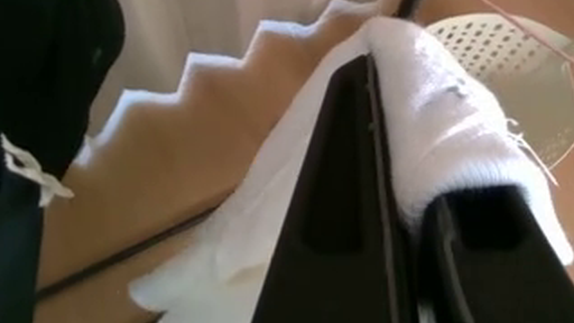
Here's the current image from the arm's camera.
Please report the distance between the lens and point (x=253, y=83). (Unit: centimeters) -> 150.9
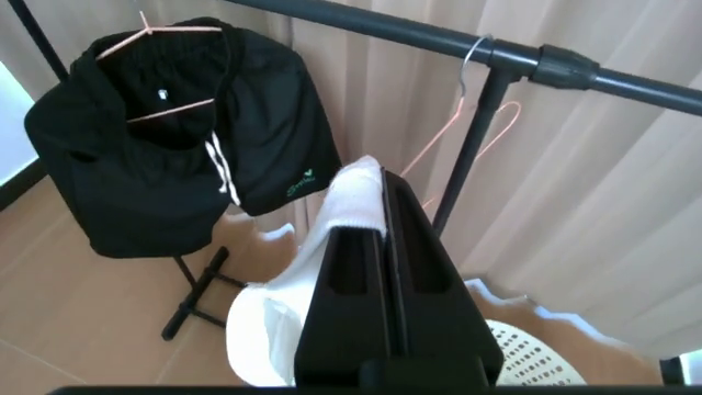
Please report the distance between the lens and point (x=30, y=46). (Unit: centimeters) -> 131.4
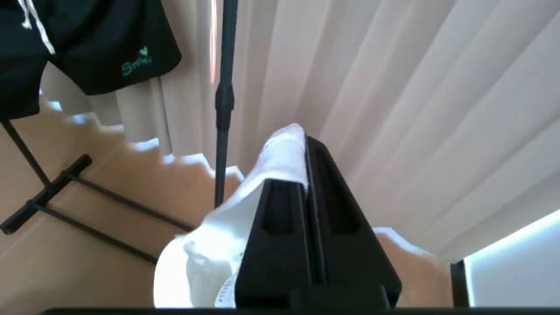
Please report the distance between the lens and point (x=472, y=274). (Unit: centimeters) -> 115.6
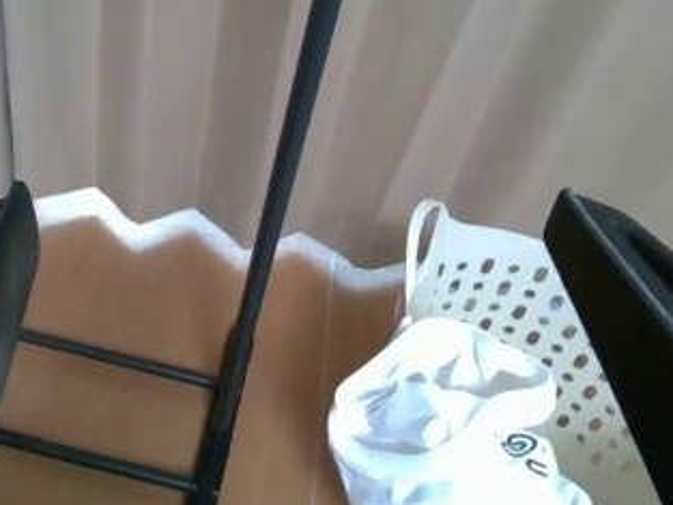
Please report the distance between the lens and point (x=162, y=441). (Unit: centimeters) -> 91.9
